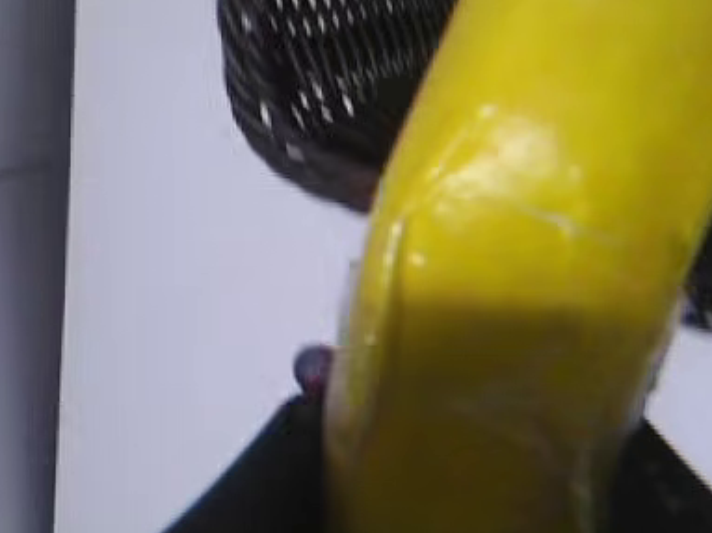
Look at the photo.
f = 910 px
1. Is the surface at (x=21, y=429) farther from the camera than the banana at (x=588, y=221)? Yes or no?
Yes
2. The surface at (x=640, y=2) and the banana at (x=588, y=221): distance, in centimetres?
2.0 centimetres
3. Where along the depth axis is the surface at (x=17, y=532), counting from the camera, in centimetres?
47.2 centimetres
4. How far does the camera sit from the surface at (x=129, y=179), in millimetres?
369 millimetres
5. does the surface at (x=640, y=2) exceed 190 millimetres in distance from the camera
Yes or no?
No
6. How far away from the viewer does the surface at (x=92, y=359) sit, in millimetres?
402 millimetres
